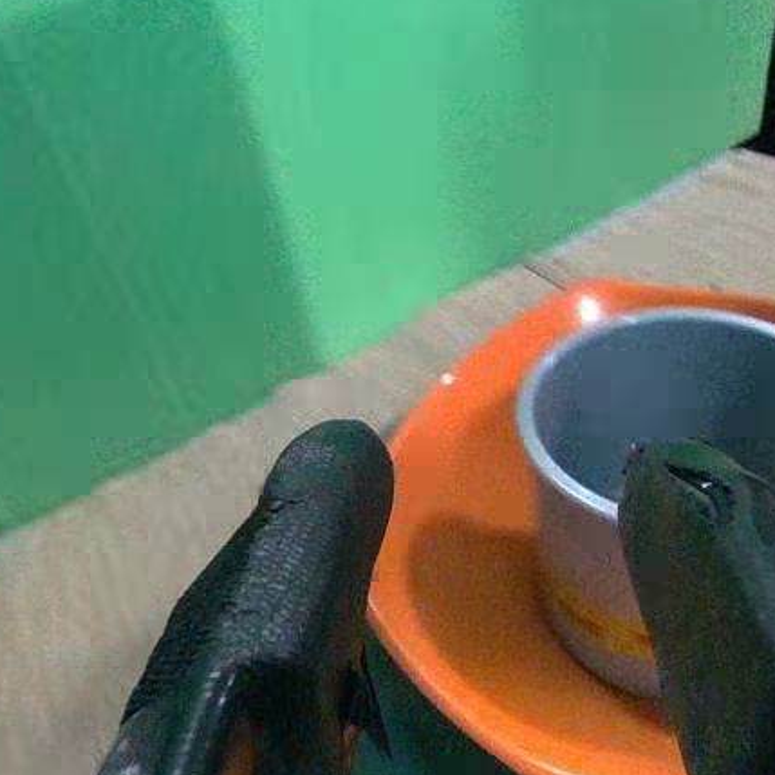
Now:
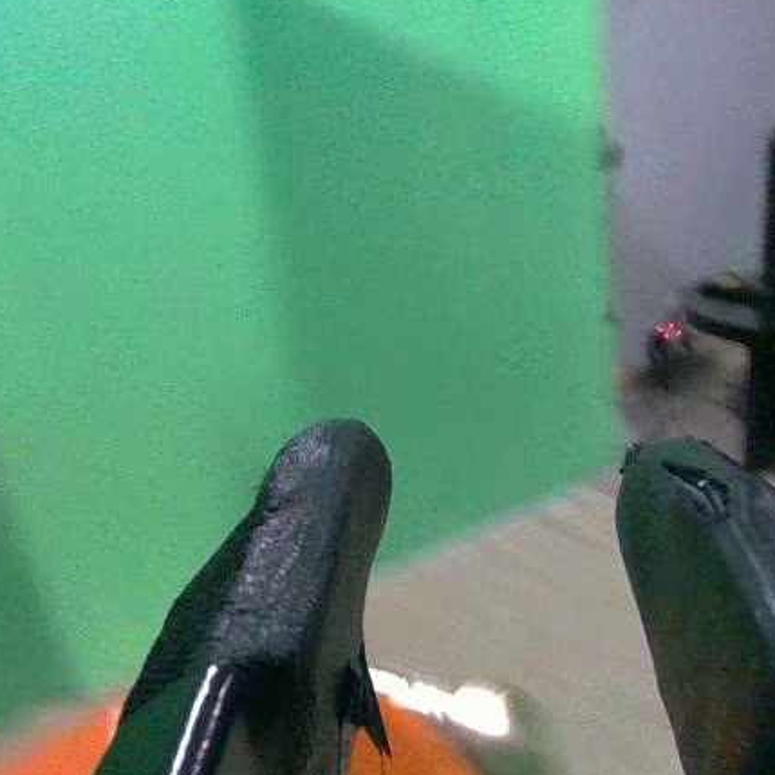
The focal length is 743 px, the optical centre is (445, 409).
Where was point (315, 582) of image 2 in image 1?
on the gripper
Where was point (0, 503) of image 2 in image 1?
[256, 137]
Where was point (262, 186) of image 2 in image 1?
out of view
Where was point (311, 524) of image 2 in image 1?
on the gripper
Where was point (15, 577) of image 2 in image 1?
[269, 233]
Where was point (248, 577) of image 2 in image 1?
on the gripper
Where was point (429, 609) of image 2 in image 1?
[651, 264]
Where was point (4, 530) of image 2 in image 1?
[259, 173]
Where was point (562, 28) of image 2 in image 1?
out of view
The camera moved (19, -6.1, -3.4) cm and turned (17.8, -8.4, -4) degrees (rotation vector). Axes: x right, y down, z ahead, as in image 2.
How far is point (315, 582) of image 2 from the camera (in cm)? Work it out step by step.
Same point in image 1: it moves with the camera, so can't triangulate
Depth by eye ≈ 6.6 cm
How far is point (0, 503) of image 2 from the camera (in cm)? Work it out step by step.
Same point in image 1: (256, 137)
Lens distortion: small
Without the rotation = (256, 137) rotated by (-17.8, 8.4, 4) degrees = (387, 375)
Parallax in x = 387 − 0 = 387 px
Pixels from centre = 387 − 445 = -58 px
Depth = (focal length × move right − pixels from centre × move ahead) / parallax = (743 × 19 − (-58) × (-3.4)) / 387 = (14117 − 197.2) / 387 = 13919.8 / 387 = 36.0 cm
